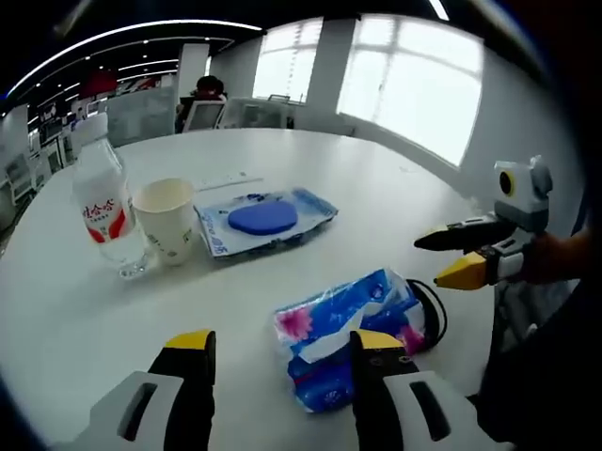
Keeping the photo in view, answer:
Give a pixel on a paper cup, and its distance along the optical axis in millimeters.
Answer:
[165,218], 160 millimeters

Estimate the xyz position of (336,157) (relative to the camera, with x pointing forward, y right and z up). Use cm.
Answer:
(61.1, 14.4, 26.9)

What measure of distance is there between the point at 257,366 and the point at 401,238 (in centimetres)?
30.6

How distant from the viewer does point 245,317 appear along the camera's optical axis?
17.9 cm

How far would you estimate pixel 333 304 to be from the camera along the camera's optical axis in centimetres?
16.3

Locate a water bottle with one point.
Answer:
[99, 197]

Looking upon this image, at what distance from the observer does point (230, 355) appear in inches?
5.80

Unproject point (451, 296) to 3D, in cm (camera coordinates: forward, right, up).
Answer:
(23.2, 25.4, -9.2)

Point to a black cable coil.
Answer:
(435,312)

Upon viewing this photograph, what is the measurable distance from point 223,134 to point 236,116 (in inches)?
42.70

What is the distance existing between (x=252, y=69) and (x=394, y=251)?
4.585 m

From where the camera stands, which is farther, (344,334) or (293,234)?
(293,234)

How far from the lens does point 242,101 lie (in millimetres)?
1378

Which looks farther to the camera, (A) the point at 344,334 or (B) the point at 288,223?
(B) the point at 288,223

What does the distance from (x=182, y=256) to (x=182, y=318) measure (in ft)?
0.239

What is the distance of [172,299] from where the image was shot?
0.574ft

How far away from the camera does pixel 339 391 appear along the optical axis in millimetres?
109

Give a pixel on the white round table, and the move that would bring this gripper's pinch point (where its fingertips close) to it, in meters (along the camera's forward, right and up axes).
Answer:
[376, 188], offset (0.345, 0.218, 0.180)

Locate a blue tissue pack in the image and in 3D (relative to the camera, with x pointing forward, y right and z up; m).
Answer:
[343,324], at (0.148, 0.042, -0.070)

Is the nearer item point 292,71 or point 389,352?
point 389,352

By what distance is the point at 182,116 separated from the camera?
157.0cm

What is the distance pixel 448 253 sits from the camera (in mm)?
317
